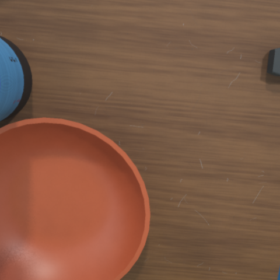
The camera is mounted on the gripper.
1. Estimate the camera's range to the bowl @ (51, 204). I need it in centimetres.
21.7
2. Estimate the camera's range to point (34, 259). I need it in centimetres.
21.9
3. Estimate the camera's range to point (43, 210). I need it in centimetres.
21.8
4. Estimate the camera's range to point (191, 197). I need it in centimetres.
22.0
